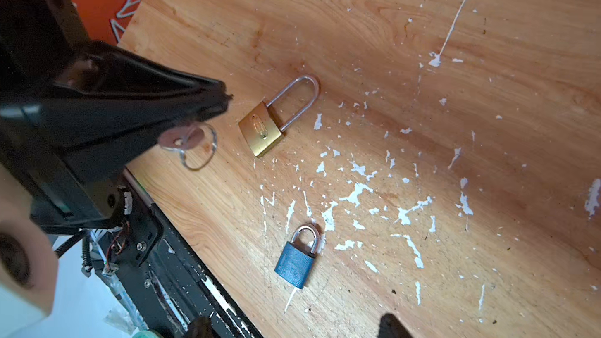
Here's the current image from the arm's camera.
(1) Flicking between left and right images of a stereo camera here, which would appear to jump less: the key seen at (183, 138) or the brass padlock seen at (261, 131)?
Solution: the brass padlock
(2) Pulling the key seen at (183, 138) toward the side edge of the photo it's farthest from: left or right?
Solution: right
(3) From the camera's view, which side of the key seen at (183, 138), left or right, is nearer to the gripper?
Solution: right
